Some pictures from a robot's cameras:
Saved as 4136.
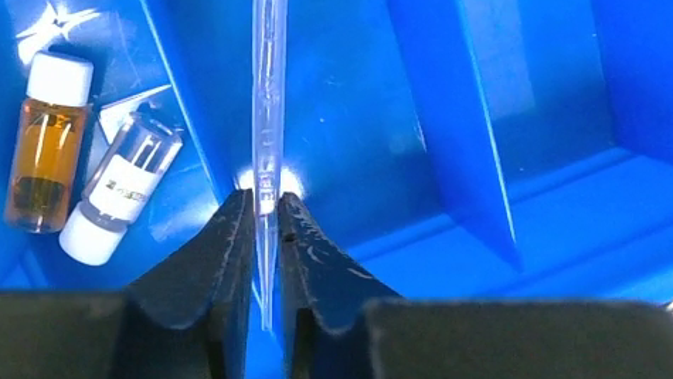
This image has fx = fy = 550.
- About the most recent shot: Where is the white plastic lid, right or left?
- Left.
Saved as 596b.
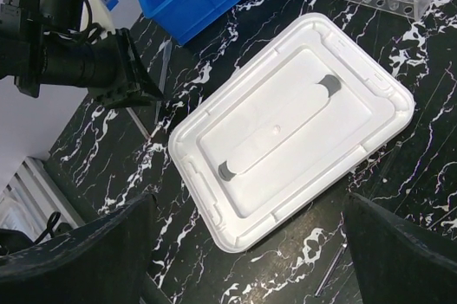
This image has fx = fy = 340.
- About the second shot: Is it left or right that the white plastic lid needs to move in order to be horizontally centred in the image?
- Left.
